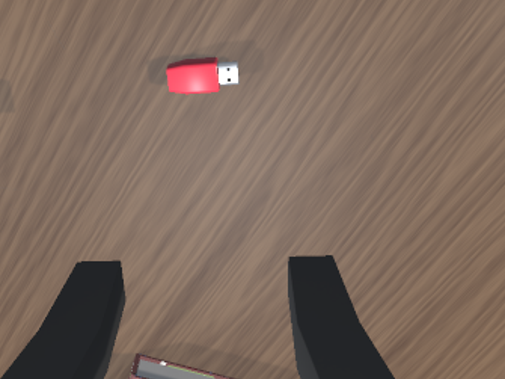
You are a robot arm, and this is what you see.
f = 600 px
Is the tool tip left of the point at (448, 177)? Write 1 for yes and 0 for no.
Answer:
1
left/right + up/down from the gripper's centerline to the plug at (201, 76)
Report lengths in millimeters.
Answer:
left: 5 and up: 21
The point at (481, 277) within 80 mm of the fingers' ends? Write 1 for yes and 0 for no.
Answer:
0
Looking down the gripper's axis, how far ahead of the tips is the plug at (201, 76)? Report lengths in millimeters. Digits only.
Answer:
85
